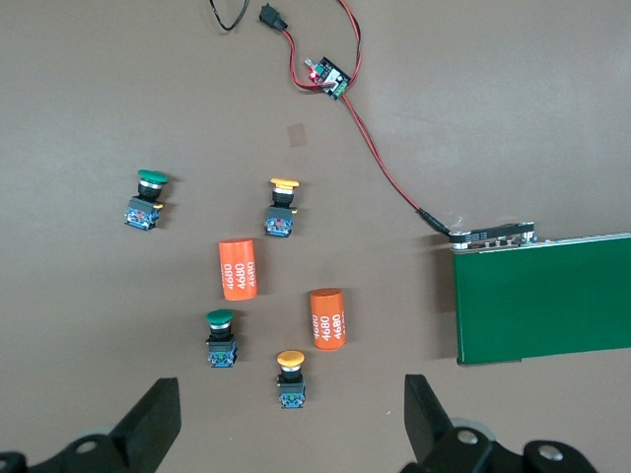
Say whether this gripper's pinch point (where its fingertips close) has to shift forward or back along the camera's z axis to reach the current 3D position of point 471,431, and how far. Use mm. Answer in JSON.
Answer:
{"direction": "back", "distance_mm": 54}

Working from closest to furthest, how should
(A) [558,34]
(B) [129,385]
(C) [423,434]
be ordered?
(C) [423,434] < (A) [558,34] < (B) [129,385]

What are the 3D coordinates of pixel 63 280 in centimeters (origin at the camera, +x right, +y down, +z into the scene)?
(-37.7, 5.9, 56.0)

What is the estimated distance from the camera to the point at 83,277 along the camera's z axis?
1.838ft

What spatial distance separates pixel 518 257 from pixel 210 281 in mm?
422

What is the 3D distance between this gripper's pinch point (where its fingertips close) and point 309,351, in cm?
42.4

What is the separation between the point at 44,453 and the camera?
59.7 cm

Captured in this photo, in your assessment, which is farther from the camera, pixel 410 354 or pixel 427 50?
pixel 410 354

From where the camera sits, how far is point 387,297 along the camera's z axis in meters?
0.562

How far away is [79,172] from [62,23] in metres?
0.200

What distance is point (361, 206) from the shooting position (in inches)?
21.45

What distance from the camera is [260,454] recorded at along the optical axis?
59.8 centimetres

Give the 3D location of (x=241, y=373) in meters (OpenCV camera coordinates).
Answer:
(-0.118, 0.203, 0.580)

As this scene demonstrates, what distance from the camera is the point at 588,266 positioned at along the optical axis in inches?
19.02

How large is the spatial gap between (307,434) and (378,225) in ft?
1.125

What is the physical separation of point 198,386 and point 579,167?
644 millimetres

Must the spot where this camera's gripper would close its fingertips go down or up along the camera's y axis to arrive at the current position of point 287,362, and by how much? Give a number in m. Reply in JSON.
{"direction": "down", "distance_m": 0.110}

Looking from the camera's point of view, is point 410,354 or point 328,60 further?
point 410,354

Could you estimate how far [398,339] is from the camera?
1.873ft

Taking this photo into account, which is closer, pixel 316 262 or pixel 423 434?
pixel 423 434

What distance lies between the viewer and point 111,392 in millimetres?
584

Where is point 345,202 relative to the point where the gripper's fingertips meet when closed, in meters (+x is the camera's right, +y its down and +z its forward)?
(0.049, -0.117, 0.380)

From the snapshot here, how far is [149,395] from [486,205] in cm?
51.7

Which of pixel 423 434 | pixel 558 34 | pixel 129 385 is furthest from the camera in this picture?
pixel 129 385

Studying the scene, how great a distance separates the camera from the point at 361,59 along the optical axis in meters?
0.516

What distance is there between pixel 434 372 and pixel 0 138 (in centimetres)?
71.3

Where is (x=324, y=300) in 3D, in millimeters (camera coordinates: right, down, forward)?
(8, 81, 522)
